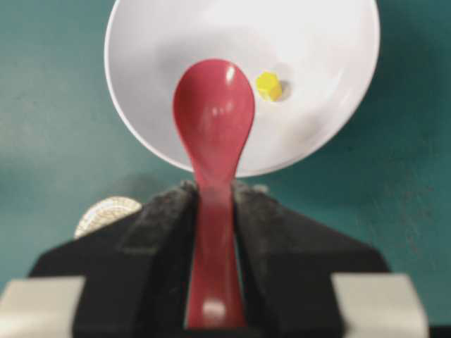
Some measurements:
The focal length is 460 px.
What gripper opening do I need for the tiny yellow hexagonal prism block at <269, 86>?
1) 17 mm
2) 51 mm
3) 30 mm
1) 17 mm
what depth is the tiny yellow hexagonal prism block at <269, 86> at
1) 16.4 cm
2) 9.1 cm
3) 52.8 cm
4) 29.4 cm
4) 29.4 cm
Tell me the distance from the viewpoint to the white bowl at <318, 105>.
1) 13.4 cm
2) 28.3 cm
2) 28.3 cm
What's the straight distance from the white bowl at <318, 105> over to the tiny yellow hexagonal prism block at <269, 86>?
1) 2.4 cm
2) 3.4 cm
2) 3.4 cm
